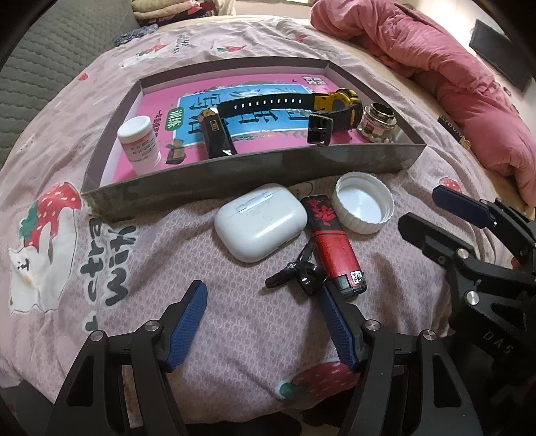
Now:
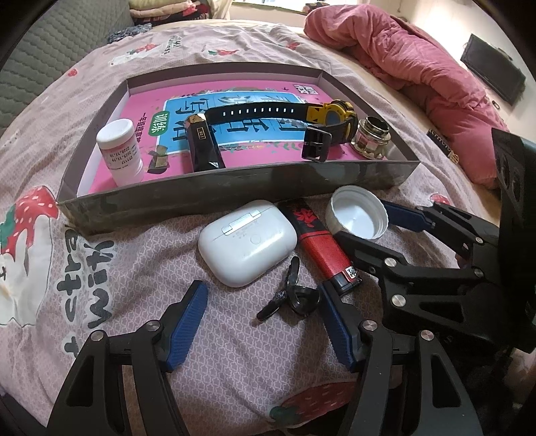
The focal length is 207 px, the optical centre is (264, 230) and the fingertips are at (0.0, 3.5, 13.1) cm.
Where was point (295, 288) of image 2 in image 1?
[307, 264]
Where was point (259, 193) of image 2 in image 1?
[270, 176]
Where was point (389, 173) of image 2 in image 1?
[396, 156]
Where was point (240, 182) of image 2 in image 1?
[252, 167]
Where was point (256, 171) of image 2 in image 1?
[266, 156]
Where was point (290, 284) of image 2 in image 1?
[302, 260]
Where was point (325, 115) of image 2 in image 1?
[331, 104]
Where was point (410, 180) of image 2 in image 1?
[419, 163]
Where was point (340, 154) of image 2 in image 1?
[348, 139]
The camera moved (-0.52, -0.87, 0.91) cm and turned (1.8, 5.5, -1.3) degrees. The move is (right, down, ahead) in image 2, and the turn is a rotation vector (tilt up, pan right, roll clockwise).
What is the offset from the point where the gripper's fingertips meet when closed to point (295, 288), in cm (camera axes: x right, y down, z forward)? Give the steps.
In image 1: (307, 264)
Lens distortion: too large to triangulate
Depth ≈ 11.0 cm
Right of the camera = (x - centre x) × depth / focal length = (295 - 264) × 11.0 / 207 = 1.6 cm
Down from the camera = (y - centre y) × depth / focal length = (288 - 230) × 11.0 / 207 = 3.1 cm
From the fingertips = (right, down, depth) - fingertips = (1.6, 3.1, 11.0) - (0.0, 3.5, 13.1) = (1.6, -0.4, -2.1) cm
Would closing now pinch that exact spot? yes
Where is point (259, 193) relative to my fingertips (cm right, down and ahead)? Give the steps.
In image 1: (270, 176)
Lens distortion: small
Without the rotation = (270, 176) rotated by (-1.8, -5.5, 1.3) degrees = (251, 183)
Disparity in y = 183 - 193 = -10 px
Pixels from centre = 183 - 230 = -47 px
Depth = (focal length × move down - pixels from centre × move ahead) / disparity = (207 × (-0.87) - (-47) × 0.91) / (-10) = (-180.09 - (-42.77)) / (-10) = -137.32 / (-10) = 13.7 cm
Right of the camera = (x - centre x) × depth / focal length = (259 - 264) × 13.7 / 207 = -0.3 cm
Down from the camera = (y - centre y) × depth / focal length = (193 - 230) × 13.7 / 207 = -2.4 cm
From the fingertips = (right, down, depth) - fingertips = (-0.3, -2.4, 13.7) - (0.0, 3.5, 13.1) = (-0.3, -5.9, 0.6) cm
Would closing now pinch that exact spot? no
